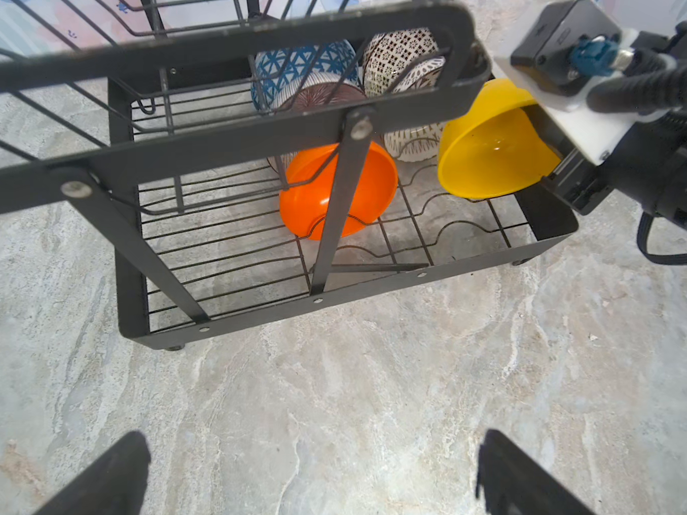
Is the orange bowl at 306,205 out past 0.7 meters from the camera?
no
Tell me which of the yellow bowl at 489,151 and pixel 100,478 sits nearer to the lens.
pixel 100,478
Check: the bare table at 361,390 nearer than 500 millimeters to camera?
yes
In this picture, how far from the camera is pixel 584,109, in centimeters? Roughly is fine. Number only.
21
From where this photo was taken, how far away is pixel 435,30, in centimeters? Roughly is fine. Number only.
10
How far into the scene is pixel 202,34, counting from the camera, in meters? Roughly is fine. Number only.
0.08
